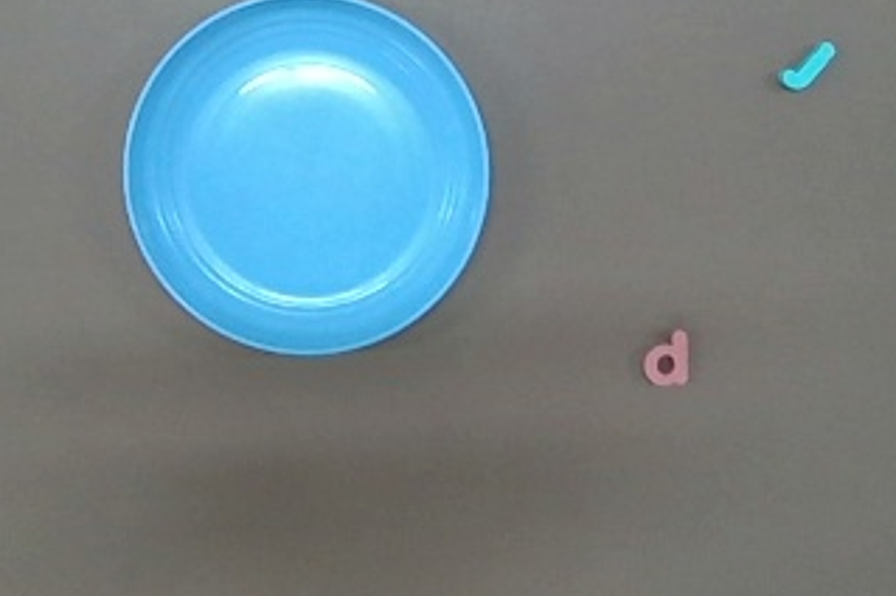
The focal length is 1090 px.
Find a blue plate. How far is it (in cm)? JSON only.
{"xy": [307, 161], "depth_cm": 60.7}
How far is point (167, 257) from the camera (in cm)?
60.2
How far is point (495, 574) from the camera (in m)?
0.647
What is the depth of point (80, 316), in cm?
62.4
